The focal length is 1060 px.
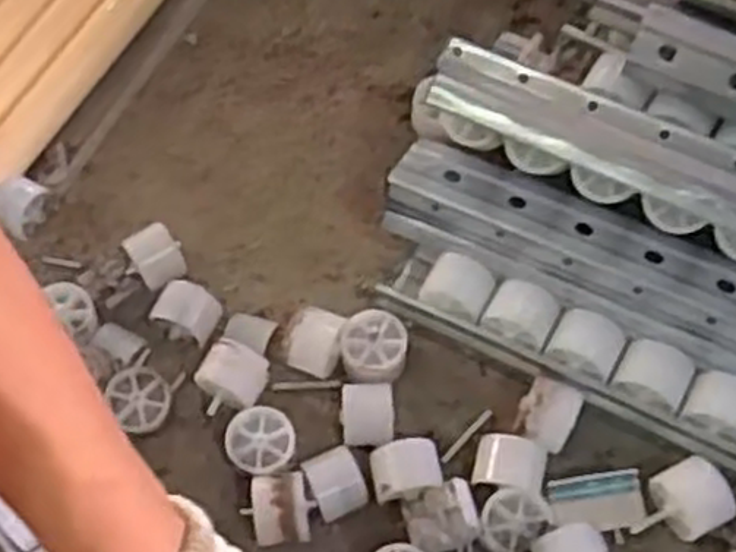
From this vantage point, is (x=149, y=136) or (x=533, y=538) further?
(x=149, y=136)

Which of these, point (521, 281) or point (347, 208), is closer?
point (521, 281)

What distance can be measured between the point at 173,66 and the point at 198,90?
26 mm

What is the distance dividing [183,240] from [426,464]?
0.663ft

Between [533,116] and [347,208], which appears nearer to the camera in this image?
[533,116]

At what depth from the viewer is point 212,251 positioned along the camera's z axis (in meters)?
0.61

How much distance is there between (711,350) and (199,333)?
0.867 feet

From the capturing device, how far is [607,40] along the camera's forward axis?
58.8 cm

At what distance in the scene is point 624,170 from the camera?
1.680 feet

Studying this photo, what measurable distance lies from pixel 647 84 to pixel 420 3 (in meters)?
0.20

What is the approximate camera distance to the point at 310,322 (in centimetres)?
55.1

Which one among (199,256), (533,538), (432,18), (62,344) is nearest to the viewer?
(62,344)

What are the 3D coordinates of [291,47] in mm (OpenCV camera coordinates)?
(-49, -145, 682)

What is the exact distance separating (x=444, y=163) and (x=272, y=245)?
115mm

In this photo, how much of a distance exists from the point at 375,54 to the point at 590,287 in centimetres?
22.4

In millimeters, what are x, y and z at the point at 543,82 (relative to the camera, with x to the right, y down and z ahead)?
(85, -94, 528)

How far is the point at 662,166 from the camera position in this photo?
0.51 meters

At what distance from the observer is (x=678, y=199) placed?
0.51m

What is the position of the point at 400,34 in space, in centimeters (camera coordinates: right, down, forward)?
(2.0, -15.2, 67.8)

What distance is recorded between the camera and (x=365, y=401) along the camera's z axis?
55.1cm

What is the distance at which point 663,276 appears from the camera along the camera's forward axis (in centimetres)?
52.3

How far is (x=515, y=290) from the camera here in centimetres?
55.5

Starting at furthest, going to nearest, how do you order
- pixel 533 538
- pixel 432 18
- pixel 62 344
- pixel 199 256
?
1. pixel 432 18
2. pixel 199 256
3. pixel 533 538
4. pixel 62 344
